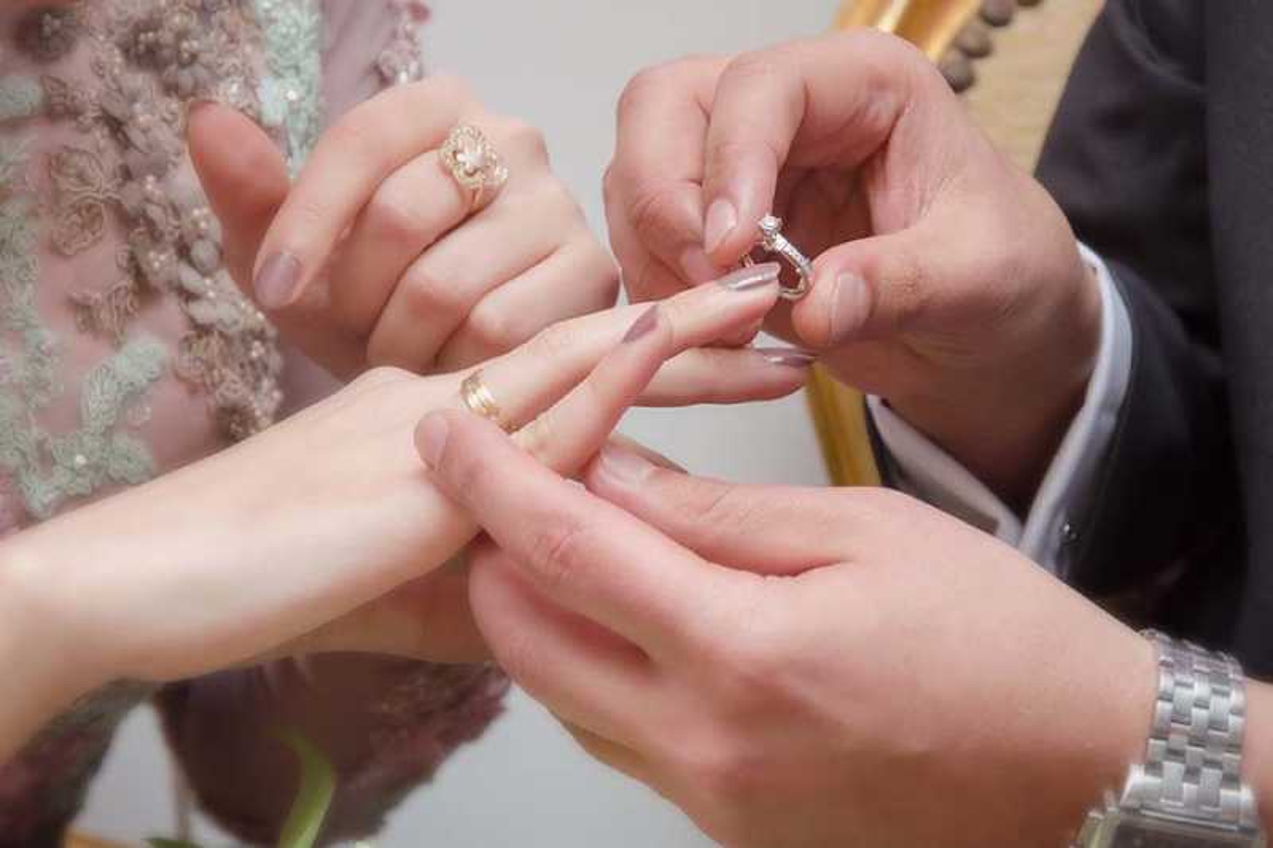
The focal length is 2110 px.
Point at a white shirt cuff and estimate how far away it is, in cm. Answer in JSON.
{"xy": [1062, 471], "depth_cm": 44.2}
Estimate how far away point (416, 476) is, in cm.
36.2
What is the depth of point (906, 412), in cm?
45.4
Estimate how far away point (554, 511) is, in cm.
33.6
